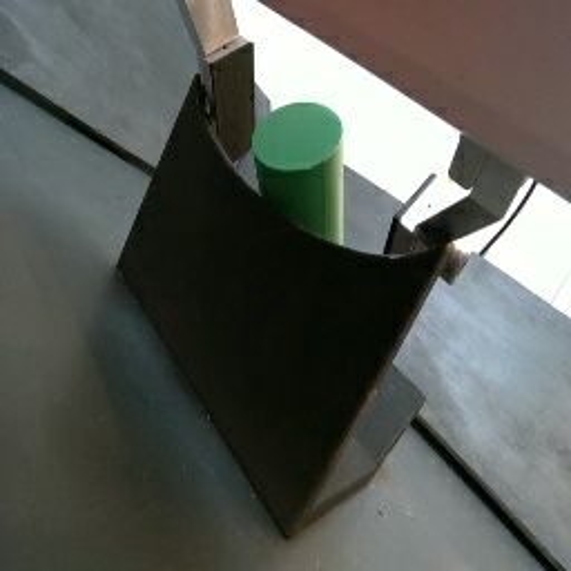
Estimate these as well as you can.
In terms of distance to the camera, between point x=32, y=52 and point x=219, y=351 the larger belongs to point x=32, y=52.
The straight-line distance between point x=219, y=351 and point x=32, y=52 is 295mm.
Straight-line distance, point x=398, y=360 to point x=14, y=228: 292mm.
